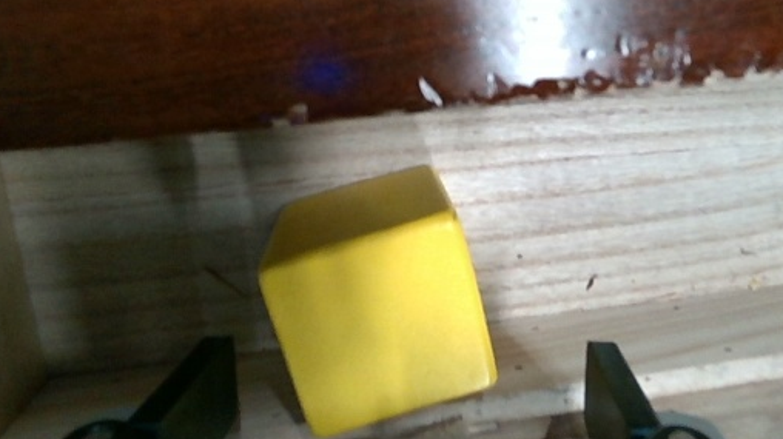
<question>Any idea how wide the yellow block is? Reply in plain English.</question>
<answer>Approximately 48 mm.</answer>
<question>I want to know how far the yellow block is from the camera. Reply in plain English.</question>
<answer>139 mm from the camera.</answer>
